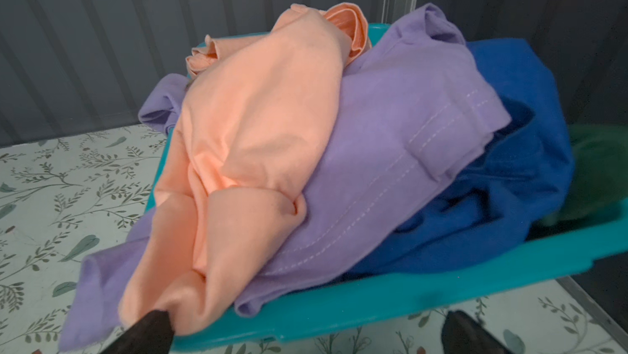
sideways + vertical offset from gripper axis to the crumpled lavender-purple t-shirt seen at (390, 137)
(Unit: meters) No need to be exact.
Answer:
It's 0.04 meters right and 0.04 meters up in the gripper's frame.
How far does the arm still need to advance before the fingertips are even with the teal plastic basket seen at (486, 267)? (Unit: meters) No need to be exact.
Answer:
The teal plastic basket seen at (486, 267): 0.03 meters.
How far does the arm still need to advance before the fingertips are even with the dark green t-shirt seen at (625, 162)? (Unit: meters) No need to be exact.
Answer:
The dark green t-shirt seen at (625, 162): 0.07 meters.
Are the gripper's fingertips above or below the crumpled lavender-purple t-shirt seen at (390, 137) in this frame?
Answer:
In the frame, the gripper's fingertips are below the crumpled lavender-purple t-shirt seen at (390, 137).
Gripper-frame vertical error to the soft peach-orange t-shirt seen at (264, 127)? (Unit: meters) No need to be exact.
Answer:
The up/down offset of the soft peach-orange t-shirt seen at (264, 127) from the tool axis, in gripper coordinates, is 0.04 meters up.
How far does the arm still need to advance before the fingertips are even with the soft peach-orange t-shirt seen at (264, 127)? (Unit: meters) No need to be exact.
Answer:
The soft peach-orange t-shirt seen at (264, 127): 0.07 meters.
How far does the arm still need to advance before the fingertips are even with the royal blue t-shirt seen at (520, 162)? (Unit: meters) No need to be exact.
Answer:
The royal blue t-shirt seen at (520, 162): 0.06 meters.
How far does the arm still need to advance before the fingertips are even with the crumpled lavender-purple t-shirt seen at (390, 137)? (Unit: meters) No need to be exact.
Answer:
The crumpled lavender-purple t-shirt seen at (390, 137): 0.06 meters.
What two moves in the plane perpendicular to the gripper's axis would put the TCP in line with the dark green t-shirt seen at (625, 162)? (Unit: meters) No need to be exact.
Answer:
In the gripper's frame, pointing the fingers straight at the dark green t-shirt seen at (625, 162) calls for a shift of 0.17 meters right and 0.02 meters up.
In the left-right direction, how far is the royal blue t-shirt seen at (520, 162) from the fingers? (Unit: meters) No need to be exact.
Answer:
0.11 meters right, more or less.
